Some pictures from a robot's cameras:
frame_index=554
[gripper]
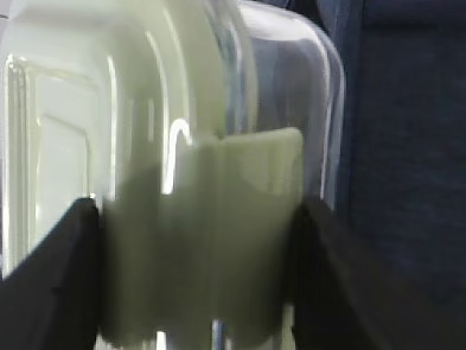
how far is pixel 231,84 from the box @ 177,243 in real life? I get 29 millimetres.
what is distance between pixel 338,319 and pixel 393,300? Just about 8 millimetres.
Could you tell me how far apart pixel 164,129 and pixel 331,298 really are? That's roughly 37 millimetres.
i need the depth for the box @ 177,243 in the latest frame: Roughly 100 millimetres from the viewpoint.
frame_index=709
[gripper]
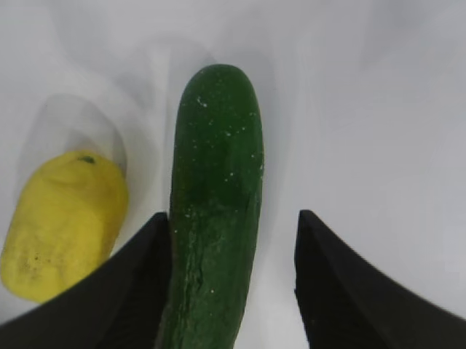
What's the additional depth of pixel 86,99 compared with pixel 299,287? Just about 66 millimetres.
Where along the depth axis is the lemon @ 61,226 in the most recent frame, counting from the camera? Around 142 millimetres.
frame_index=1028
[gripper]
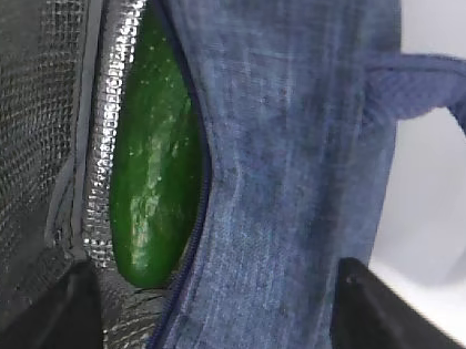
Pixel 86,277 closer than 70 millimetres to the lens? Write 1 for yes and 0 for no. 0
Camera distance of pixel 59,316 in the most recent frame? Estimated at 91 millimetres.
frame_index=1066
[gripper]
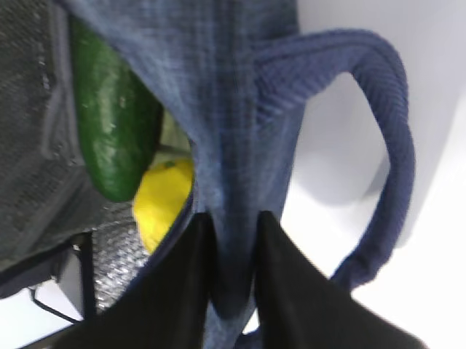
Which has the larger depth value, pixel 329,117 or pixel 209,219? That would be pixel 329,117.
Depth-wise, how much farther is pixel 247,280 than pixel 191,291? Depth difference is 34 millimetres.
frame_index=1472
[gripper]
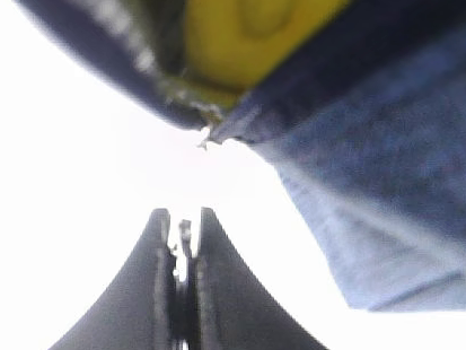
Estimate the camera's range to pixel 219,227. I'd estimate 107 millimetres.
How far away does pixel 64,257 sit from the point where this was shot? Close to 190 millimetres.
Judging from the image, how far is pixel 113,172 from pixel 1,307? I get 59 millimetres.
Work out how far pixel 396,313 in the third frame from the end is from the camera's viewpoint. Depth: 94 millimetres.
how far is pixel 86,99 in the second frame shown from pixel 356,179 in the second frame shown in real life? My estimate is 146 millimetres.
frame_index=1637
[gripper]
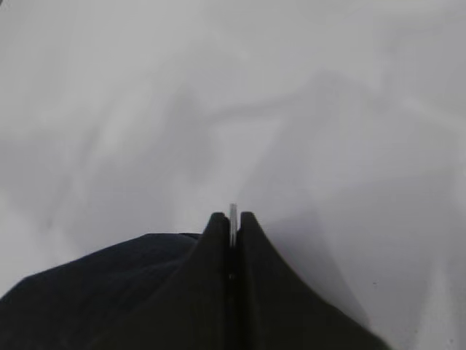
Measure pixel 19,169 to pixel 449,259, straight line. Just about 457 millimetres.
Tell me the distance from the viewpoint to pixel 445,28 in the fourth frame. I'd estimate 168 millimetres.
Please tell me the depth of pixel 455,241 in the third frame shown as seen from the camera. It's about 234 millimetres away.
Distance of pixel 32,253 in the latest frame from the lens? Estimated at 388 millimetres.
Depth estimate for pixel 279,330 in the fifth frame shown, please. Roughly 77 millimetres.
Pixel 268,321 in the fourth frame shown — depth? It's 83 millimetres away.
